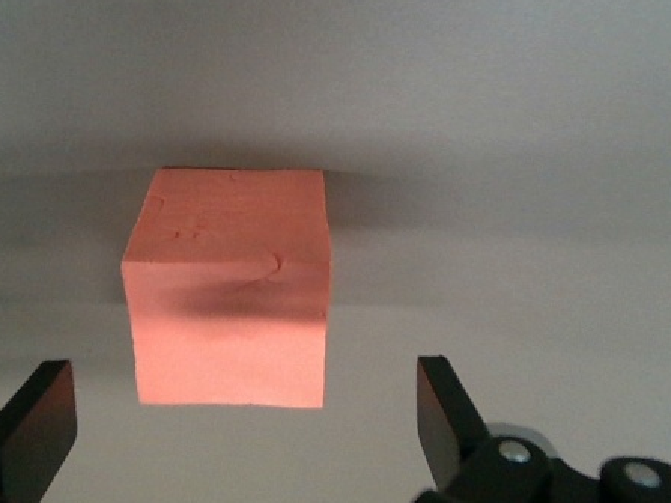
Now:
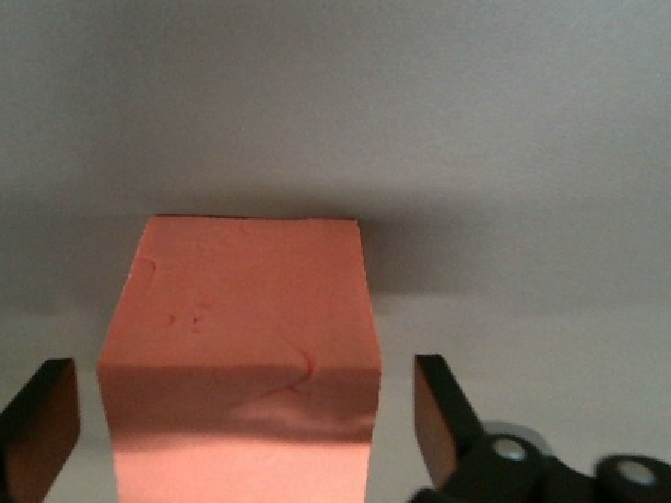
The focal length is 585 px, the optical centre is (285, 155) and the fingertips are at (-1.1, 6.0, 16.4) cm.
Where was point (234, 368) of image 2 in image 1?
[224, 266]
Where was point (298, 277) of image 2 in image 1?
[274, 209]
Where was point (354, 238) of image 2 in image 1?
[319, 183]
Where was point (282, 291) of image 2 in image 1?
[261, 218]
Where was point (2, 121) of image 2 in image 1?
[41, 92]
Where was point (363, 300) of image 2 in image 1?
[322, 222]
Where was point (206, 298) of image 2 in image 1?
[203, 222]
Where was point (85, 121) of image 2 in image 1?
[107, 91]
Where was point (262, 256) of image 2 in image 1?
[246, 195]
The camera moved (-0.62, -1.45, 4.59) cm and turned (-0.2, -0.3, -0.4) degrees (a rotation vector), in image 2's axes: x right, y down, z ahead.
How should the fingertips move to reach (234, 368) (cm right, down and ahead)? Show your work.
Same point in image 1: (224, 266)
Lens distortion: small
Without the rotation = (224, 266) rotated by (0.2, 0.3, 0.4) degrees = (226, 263)
Parallax in y = 263 - 368 = -105 px
Pixels from centre = 263 - 155 = 108 px
Depth = (focal length · move down - pixels from centre · move ahead) / parallax = (585 · (-1.45) - 108 · 4.59) / (-105) = (-848.25 - 495.72) / (-105) = -1343.97 / (-105) = 12.8 cm
Right of the camera = (x - centre x) · depth / focal length = (234 - 285) · 12.8 / 585 = -1.1 cm
Down from the camera = (y - centre y) · depth / focal length = (368 - 155) · 12.8 / 585 = 4.7 cm
From the fingertips = (right, down, depth) - fingertips = (-1.1, 4.7, 12.8) - (-1.1, 6.0, 16.4) = (0.0, -1.3, -3.6) cm
Between the fingers? maybe
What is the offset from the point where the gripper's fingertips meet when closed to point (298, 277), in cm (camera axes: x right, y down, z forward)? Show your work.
Same point in image 1: (274, 209)
Lens distortion: small
Without the rotation = (274, 209) rotated by (0.2, 0.3, 0.4) degrees = (277, 207)
Parallax in y = 207 - 277 = -70 px
Pixels from centre = 207 - 155 = 52 px
Depth = (focal length · move down - pixels from centre · move ahead) / parallax = (585 · (-1.45) - 52 · 4.59) / (-70) = (-848.25 - 238.68) / (-70) = -1086.93 / (-70) = 15.5 cm
Right of the camera = (x - centre x) · depth / focal length = (298 - 285) · 15.5 / 585 = 0.3 cm
Down from the camera = (y - centre y) · depth / focal length = (277 - 155) · 15.5 / 585 = 3.2 cm
From the fingertips = (right, down, depth) - fingertips = (0.3, 3.2, 15.5) - (-1.1, 6.0, 16.4) = (1.4, -2.8, -0.9) cm
Between the fingers? no
